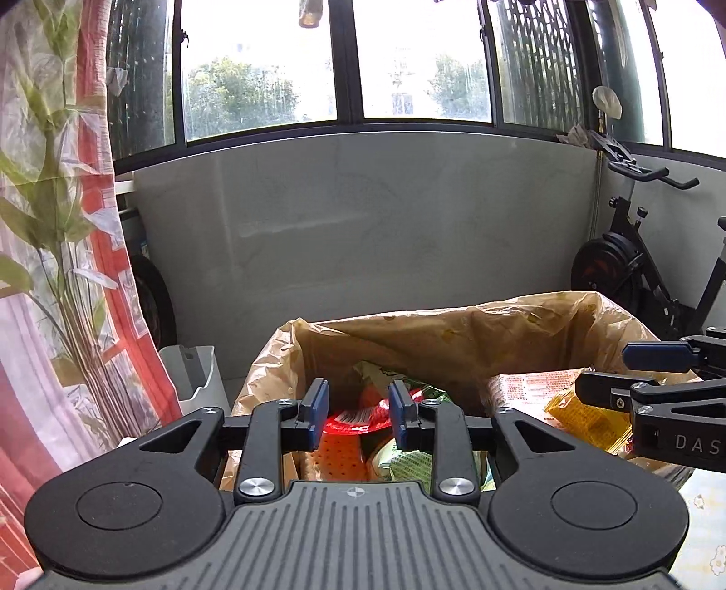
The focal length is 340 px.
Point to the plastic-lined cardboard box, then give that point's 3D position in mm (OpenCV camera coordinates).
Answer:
[454, 327], at (86, 18, 292)

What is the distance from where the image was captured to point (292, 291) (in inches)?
55.14

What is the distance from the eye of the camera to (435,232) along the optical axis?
1.431 m

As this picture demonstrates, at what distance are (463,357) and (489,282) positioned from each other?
1420mm

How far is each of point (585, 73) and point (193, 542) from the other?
2.401 m

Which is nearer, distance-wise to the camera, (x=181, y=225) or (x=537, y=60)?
(x=181, y=225)

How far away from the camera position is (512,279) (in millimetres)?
1602

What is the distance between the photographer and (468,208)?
141.8cm

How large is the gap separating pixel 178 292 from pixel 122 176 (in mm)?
549

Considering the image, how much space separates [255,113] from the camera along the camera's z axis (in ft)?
4.013

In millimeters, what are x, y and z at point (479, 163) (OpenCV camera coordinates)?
(546, -641, 1347)

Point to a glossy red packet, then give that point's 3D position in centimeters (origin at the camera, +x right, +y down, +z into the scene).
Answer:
(359,416), at (0.2, 8.7, 26.0)

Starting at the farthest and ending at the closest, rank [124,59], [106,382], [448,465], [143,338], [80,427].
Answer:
[124,59]
[143,338]
[106,382]
[80,427]
[448,465]

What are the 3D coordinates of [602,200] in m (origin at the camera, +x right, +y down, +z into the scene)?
(1.351, -0.586, 1.440)

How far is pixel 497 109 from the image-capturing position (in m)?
1.372

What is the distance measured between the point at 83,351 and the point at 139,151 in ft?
3.889

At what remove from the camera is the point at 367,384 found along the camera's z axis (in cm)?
29.4

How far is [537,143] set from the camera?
135.2 cm

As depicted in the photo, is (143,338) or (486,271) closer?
(143,338)
